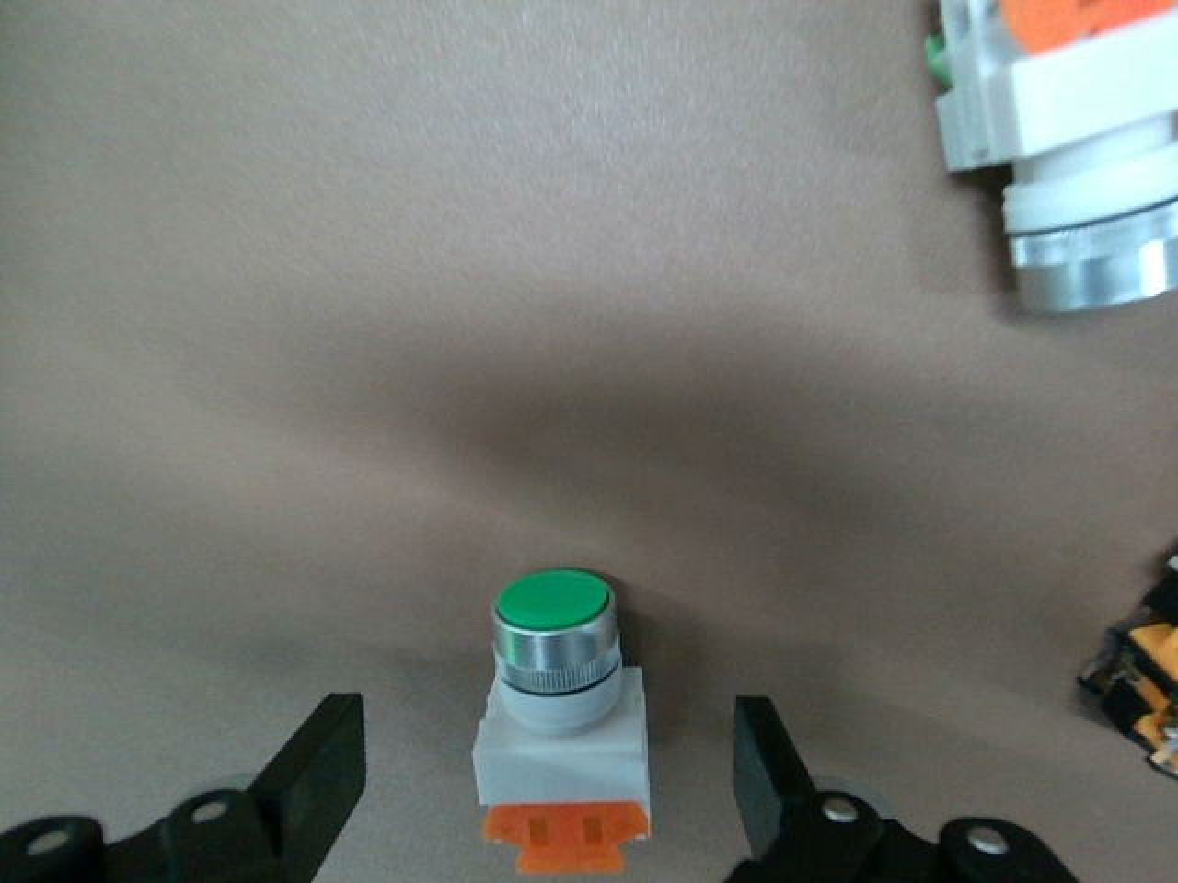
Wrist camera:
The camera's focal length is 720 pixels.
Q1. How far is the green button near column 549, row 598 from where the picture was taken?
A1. ~154 millimeters.

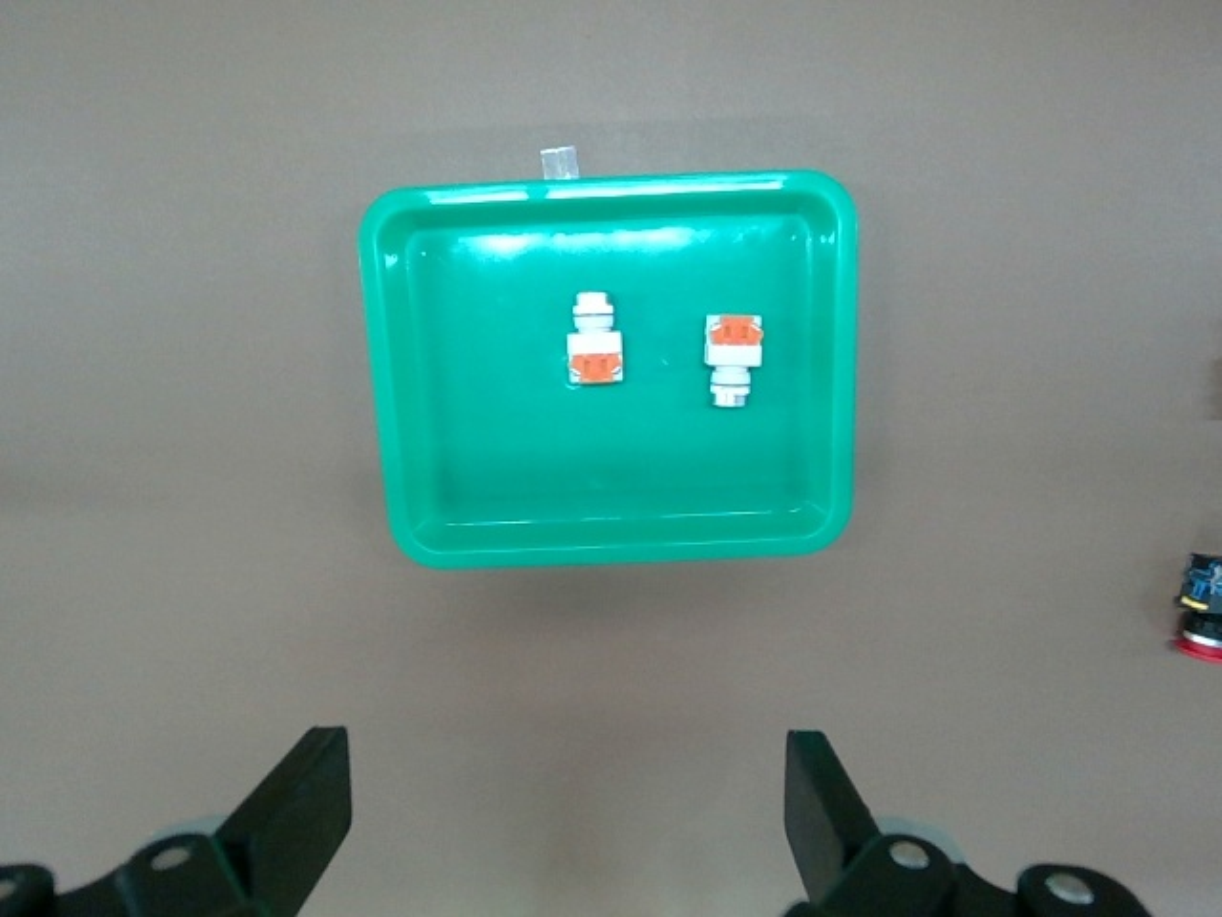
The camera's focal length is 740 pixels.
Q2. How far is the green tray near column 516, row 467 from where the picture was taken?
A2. ~551 millimeters.

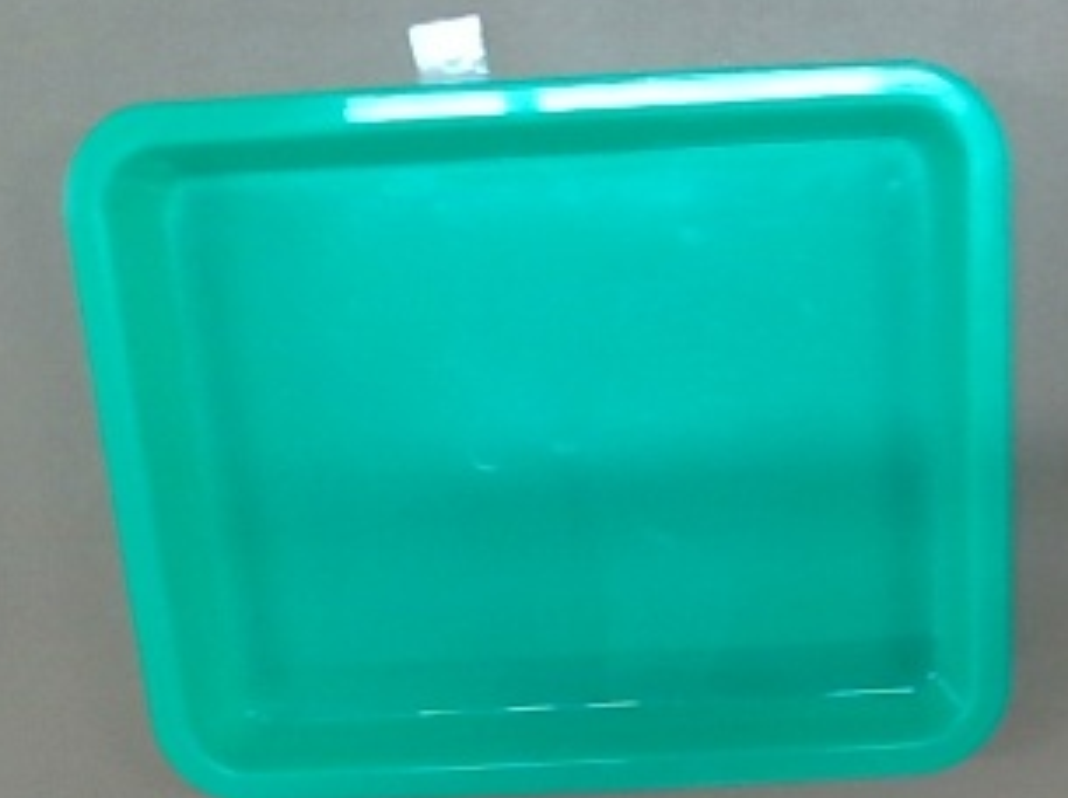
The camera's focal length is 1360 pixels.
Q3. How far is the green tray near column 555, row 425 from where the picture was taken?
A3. ~523 millimeters.

